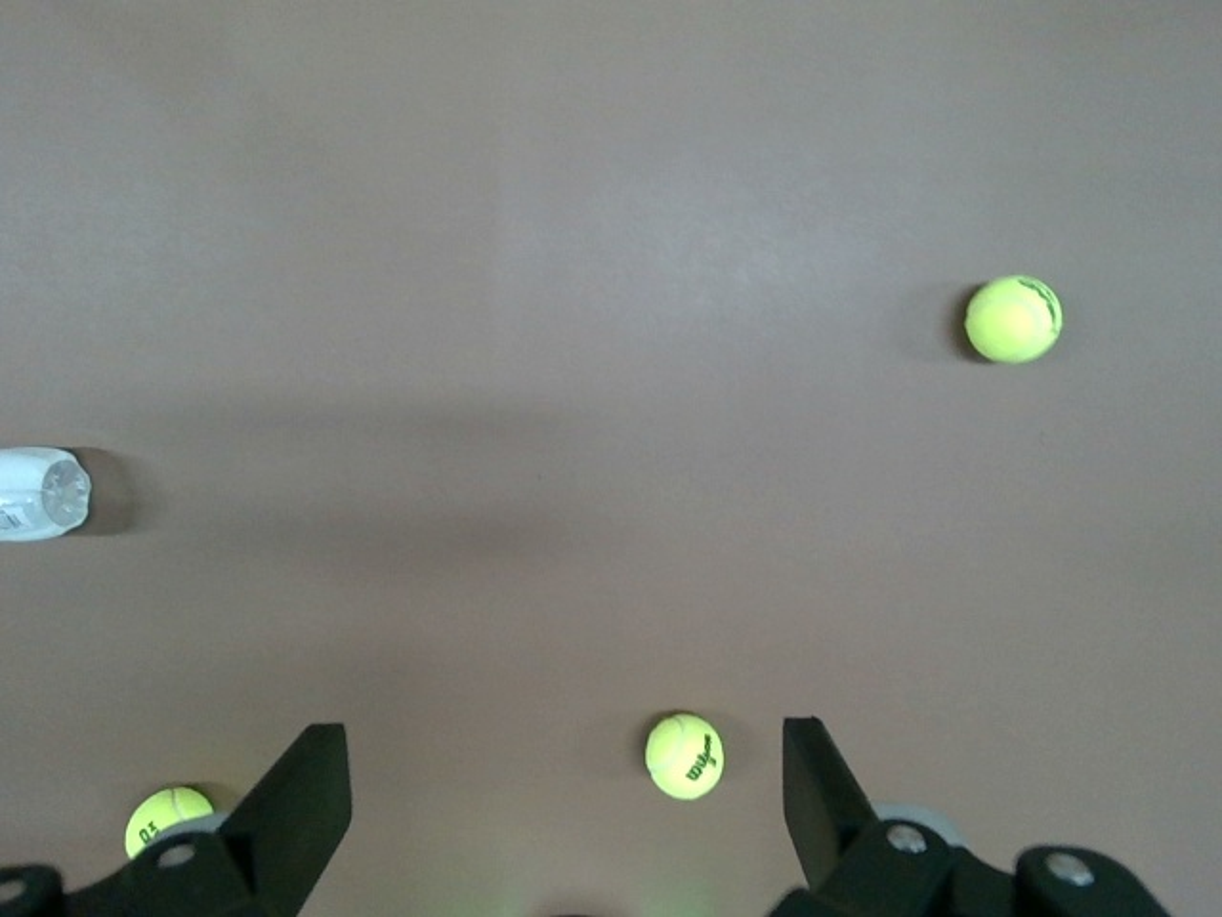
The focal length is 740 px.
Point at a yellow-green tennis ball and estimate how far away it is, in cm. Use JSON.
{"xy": [1012, 323], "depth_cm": 56.4}
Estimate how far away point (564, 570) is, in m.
0.651
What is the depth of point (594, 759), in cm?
68.9
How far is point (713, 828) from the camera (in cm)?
70.7
